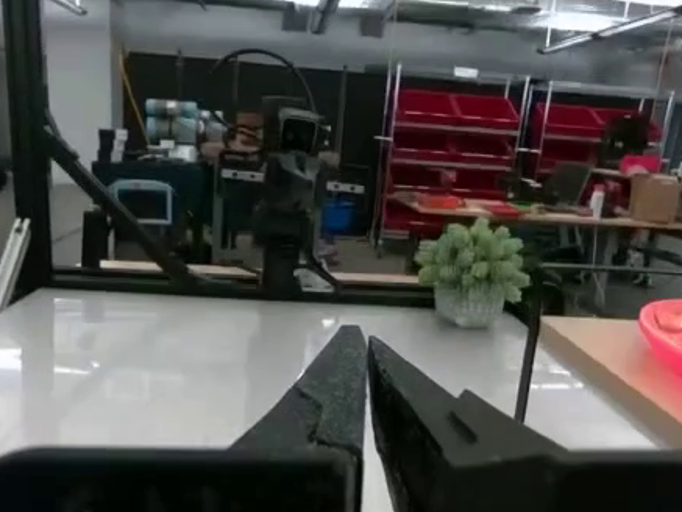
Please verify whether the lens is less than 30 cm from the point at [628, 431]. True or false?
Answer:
false
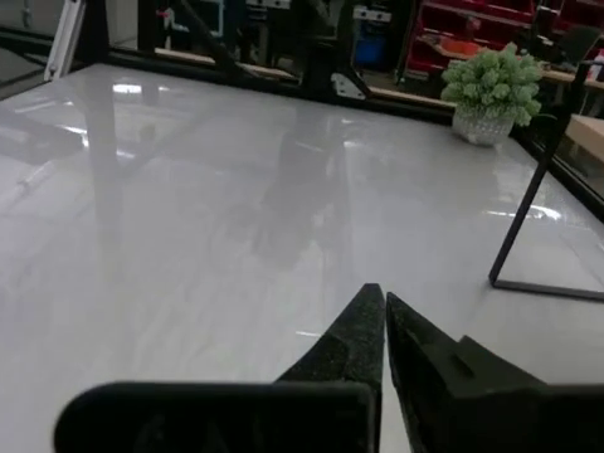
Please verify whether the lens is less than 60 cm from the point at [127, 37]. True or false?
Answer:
false
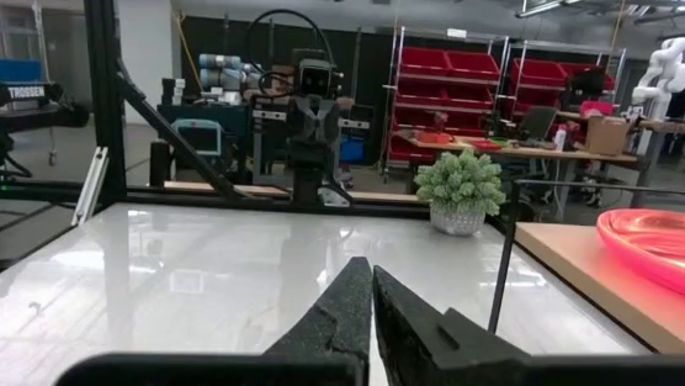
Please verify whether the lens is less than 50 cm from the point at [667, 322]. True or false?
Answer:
true
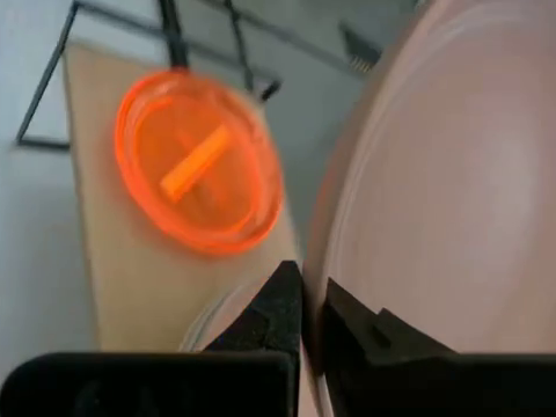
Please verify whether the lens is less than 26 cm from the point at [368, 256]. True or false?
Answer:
true
